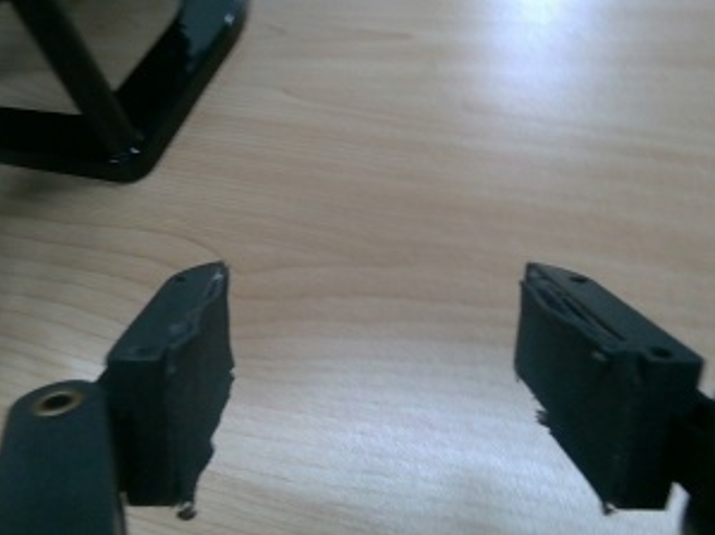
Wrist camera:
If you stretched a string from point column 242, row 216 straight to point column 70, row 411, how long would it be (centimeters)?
16.5 cm
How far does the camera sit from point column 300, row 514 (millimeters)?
156 mm
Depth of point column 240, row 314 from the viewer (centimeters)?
19.6 cm
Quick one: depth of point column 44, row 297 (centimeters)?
20.8 cm
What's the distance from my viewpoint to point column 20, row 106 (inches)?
11.2 in
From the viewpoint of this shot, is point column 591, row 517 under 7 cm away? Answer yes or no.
No
